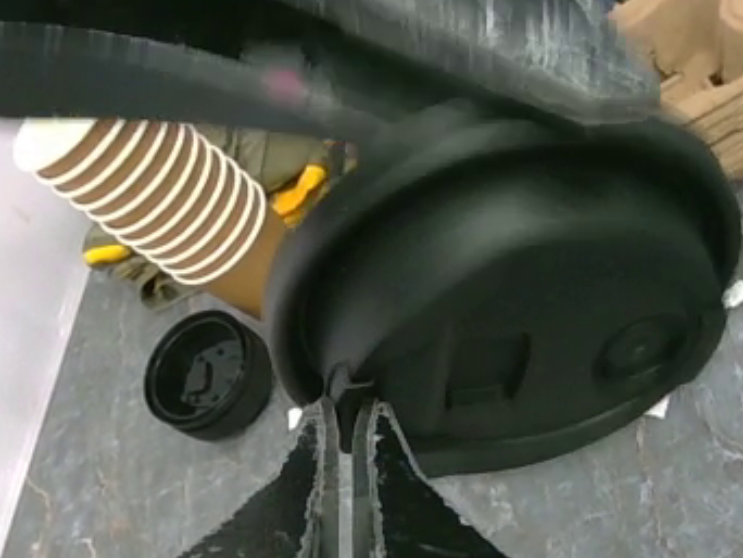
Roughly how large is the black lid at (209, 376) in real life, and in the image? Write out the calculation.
Physical size ≈ 8.6 cm
Edges: (172, 424), (249, 328)
Apparent size = √((249 − 172)² + (424 − 328)²) = 123 px
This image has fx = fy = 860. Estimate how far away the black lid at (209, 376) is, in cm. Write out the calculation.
Depth = focal length × physical size / apparent size = 860 × 8.6 / 123 = 60.1 cm
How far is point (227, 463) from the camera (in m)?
0.62
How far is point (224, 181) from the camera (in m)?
0.56
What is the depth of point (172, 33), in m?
0.15
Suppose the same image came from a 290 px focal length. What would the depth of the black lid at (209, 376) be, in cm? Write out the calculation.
Depth = focal length × physical size / apparent size = 290 × 8.6 / 123 = 20.3 cm
